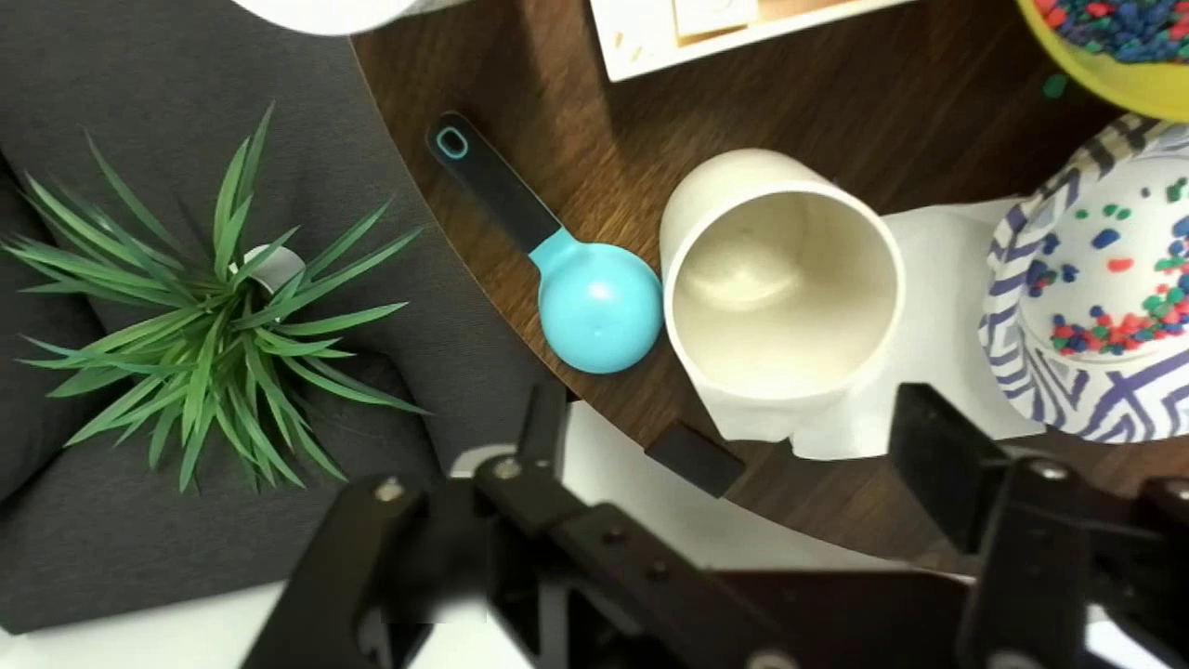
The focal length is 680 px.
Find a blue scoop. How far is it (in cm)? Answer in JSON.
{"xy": [600, 286], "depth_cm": 30.9}
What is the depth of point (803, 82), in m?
0.29
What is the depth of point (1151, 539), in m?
0.11
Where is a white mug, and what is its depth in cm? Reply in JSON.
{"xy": [782, 266], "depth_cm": 32.2}
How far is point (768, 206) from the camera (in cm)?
30.9
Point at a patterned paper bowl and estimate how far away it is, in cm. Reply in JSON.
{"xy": [1083, 323], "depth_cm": 32.9}
